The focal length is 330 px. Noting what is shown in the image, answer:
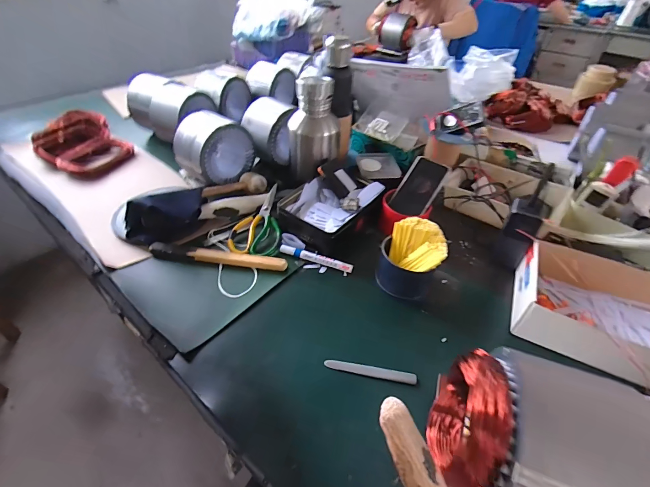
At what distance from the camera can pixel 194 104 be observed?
88.0cm

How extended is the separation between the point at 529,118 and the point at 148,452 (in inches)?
66.97

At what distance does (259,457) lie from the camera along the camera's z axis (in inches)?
15.68

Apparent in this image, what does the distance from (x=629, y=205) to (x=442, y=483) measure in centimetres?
72.4

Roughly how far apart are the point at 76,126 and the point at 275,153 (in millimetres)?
599

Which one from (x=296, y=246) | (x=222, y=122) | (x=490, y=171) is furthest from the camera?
(x=490, y=171)

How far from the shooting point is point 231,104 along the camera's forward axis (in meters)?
1.010

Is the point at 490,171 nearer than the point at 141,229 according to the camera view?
No

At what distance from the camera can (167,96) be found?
91.4 cm

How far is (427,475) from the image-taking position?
22.7 centimetres

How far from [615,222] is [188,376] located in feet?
2.714

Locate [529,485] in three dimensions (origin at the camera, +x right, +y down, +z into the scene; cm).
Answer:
(14.4, 17.0, 23.4)

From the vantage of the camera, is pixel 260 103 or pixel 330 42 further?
pixel 260 103

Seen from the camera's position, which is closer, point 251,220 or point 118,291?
point 118,291

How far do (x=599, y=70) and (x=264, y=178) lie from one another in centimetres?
136.4

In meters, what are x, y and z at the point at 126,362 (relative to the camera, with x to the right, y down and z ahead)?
(-0.685, 0.408, 1.148)

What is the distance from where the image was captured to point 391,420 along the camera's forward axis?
236 millimetres

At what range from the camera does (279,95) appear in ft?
3.543

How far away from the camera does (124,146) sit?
915mm

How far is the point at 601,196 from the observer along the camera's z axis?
0.657m

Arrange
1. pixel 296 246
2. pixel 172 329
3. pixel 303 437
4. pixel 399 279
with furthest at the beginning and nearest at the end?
pixel 296 246 > pixel 399 279 > pixel 172 329 > pixel 303 437

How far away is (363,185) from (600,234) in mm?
495

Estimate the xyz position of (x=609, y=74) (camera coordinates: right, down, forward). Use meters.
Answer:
(1.073, -0.637, 1.254)
